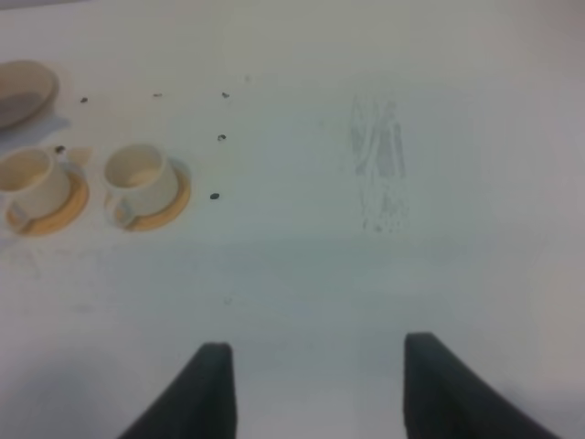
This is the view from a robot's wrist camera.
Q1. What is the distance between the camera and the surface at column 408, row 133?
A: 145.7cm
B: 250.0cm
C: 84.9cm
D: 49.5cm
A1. D

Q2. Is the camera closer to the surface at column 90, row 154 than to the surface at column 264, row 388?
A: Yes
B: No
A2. B

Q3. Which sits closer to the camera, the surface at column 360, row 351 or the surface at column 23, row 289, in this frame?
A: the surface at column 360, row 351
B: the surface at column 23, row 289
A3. A

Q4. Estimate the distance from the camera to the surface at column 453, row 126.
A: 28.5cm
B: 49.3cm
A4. B

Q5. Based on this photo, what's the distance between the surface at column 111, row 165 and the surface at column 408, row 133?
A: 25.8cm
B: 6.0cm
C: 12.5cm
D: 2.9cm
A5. A

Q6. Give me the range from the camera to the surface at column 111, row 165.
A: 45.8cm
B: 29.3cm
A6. A

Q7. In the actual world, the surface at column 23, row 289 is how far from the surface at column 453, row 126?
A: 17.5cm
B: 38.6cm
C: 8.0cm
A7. B

